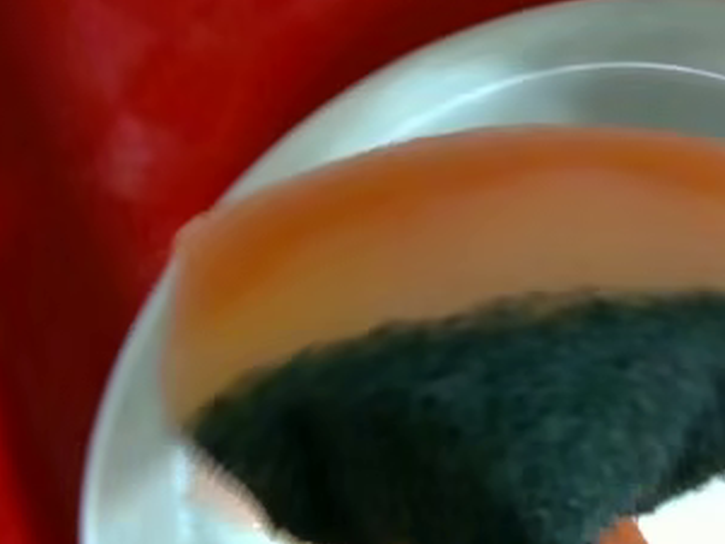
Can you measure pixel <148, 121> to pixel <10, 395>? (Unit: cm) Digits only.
5.1

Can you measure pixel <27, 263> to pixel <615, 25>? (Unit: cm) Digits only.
10.3

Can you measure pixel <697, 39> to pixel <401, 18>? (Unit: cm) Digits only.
5.2

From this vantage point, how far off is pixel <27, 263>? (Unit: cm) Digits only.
13.5

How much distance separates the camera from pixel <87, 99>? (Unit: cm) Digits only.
12.8

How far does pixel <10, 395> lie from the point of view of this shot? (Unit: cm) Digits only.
14.2

